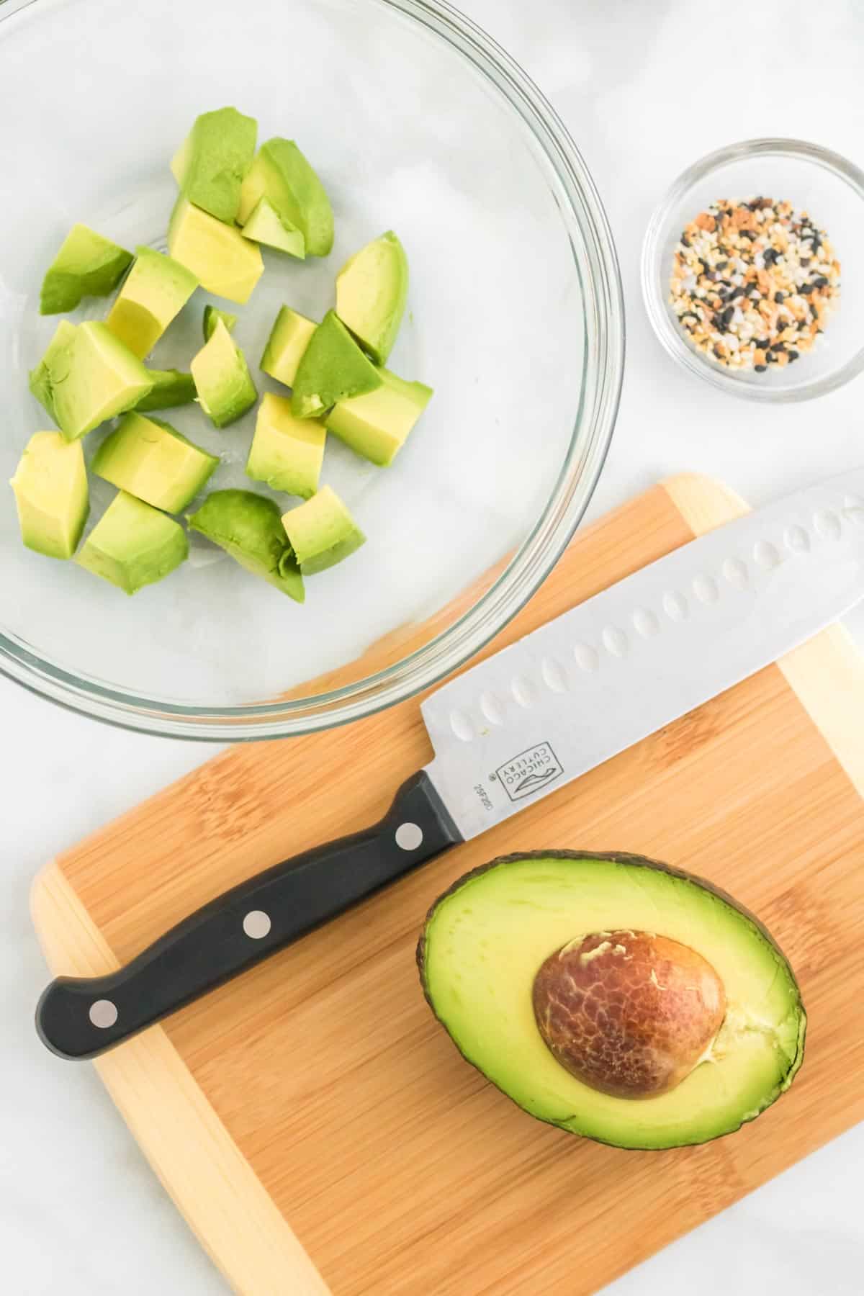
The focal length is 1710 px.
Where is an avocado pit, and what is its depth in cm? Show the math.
Position in the image: (628, 1011)
Edge pixels: (533, 997), (721, 1023)
Span in the image = √((721 − 533)² + (1023 − 997)²) = 190 px
True span ≈ 4.7 cm
Distance from the camera = focal length × true span ÷ span in the image = 1710 × 4.7 ÷ 190 = 42.3 cm
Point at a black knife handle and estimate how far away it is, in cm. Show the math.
Position in the image: (243, 928)
Edge pixels: (45, 1041), (444, 811)
Span in the image = √((444 − 45)² + (1041 − 811)²) = 461 px
True span ≈ 12.4 cm
Distance from the camera = focal length × true span ÷ span in the image = 1710 × 12.4 ÷ 461 = 46.0 cm
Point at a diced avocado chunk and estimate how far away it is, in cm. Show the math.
Position in the image: (374, 294)
Edge pixels: (376, 363), (381, 235)
Span in the image = √((381 − 376)² + (363 − 235)²) = 128 px
True span ≈ 3.5 cm
Distance from the camera = focal length × true span ÷ span in the image = 1710 × 3.5 ÷ 128 = 46.8 cm
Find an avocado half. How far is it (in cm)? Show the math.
Position in the image: (608, 901)
Edge pixels: (425, 924), (798, 1060)
Span in the image = √((798 − 425)² + (1060 − 924)²) = 397 px
True span ≈ 9.9 cm
Distance from the camera = focal length × true span ÷ span in the image = 1710 × 9.9 ÷ 397 = 42.6 cm
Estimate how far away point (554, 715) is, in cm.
46.1
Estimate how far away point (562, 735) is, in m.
0.462
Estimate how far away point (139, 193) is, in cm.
48.4
